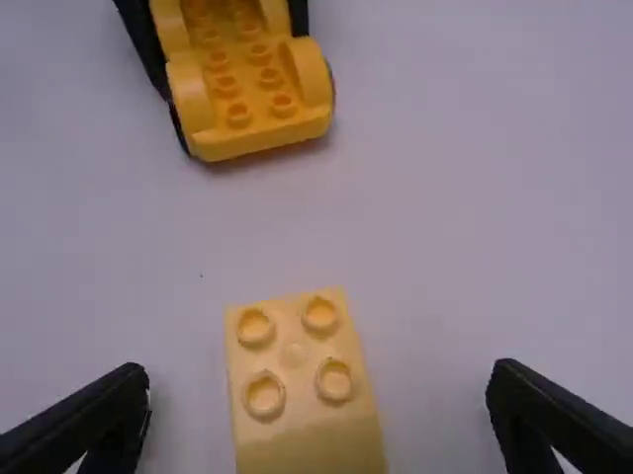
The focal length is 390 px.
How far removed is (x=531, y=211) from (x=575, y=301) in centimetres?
3.7

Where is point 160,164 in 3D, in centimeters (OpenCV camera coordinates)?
(-6.3, -3.1, 15.5)

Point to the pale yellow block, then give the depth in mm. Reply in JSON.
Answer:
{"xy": [298, 379], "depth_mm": 91}

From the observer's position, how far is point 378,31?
212 mm

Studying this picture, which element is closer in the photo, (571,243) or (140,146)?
(571,243)

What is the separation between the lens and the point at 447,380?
11.1 centimetres

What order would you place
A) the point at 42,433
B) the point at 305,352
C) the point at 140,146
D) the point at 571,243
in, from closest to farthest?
the point at 42,433, the point at 305,352, the point at 571,243, the point at 140,146

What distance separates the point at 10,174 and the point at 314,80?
0.405 feet

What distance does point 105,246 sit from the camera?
0.437ft

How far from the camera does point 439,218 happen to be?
0.470 ft

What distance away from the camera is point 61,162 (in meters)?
0.154

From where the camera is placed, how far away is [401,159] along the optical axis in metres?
0.159

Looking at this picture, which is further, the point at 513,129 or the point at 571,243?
the point at 513,129

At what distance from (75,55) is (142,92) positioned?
0.049 meters

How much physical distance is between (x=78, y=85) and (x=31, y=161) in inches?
1.95

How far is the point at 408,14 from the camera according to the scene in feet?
0.732

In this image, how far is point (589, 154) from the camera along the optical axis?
6.45 inches

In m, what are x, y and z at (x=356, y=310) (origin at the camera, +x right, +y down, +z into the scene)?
(0.012, 0.022, 0.123)
